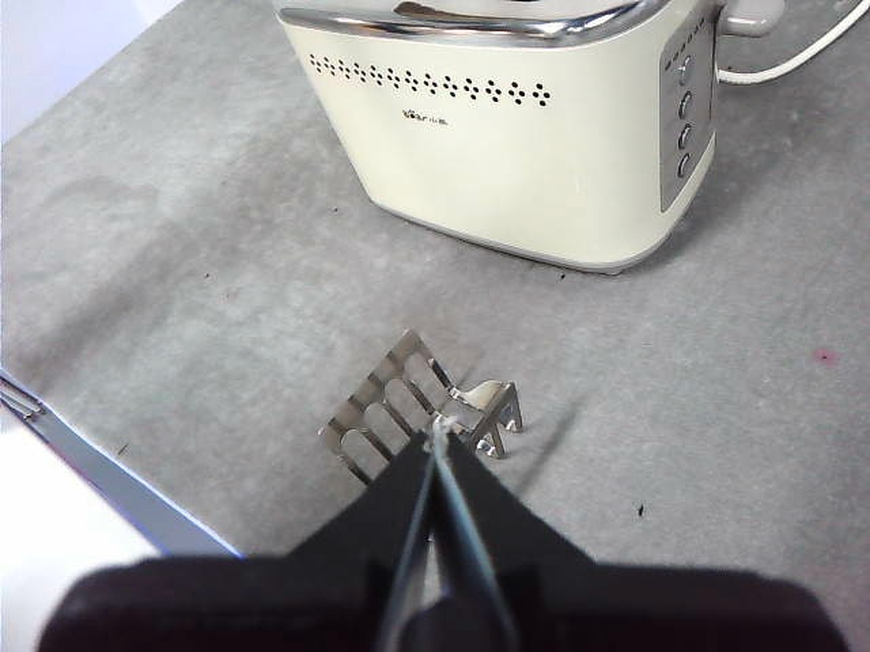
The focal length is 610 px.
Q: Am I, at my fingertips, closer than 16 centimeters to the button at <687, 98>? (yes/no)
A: no
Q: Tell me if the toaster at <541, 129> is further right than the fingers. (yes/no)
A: yes
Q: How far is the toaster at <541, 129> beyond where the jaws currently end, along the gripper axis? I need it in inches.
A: 8.4
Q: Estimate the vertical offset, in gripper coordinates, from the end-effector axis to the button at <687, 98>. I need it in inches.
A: up by 2.6
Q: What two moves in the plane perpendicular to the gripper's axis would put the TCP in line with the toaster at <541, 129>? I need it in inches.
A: right by 2.0, up by 2.0
